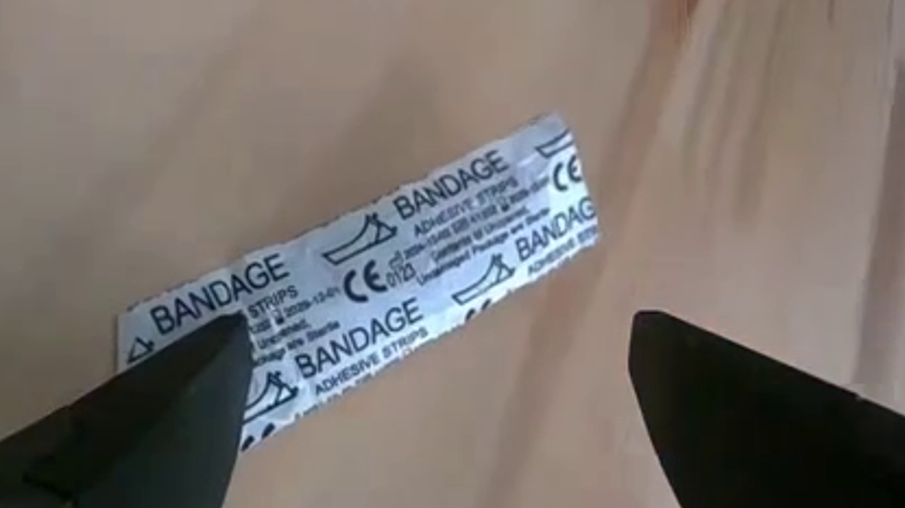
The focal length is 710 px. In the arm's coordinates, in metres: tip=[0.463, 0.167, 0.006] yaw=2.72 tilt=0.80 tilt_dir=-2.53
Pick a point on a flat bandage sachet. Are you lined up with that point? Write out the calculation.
Flat bandage sachet: at (369, 269)
Where the gripper would land, going straight down: (421, 343)
Gap right in the image ≈ -0.011 m
Gap up in the image ≈ 0.012 m
Image right, in the arm's axes = (cos(yaw), sin(yaw)) = (cos(2.72), sin(2.72)) = (-0.912, 0.409)
Image up, in the arm's axes = (-sin(yaw), cos(yaw)) = (-0.409, -0.912)
Move = gap right × image right + gap up × image up = -0.011 × (-0.912, 0.409) + 0.012 × (-0.409, -0.912) = (0.005, -0.015) m
New position = tip + move = (0.463, 0.167) + (0.005, -0.015) = (0.468, 0.152) m
Length of the move = √(0.005² + (-0.015)²) = 0.016 m
Lined up (within 0.02 m)? 0.016 < 0.02, so yes
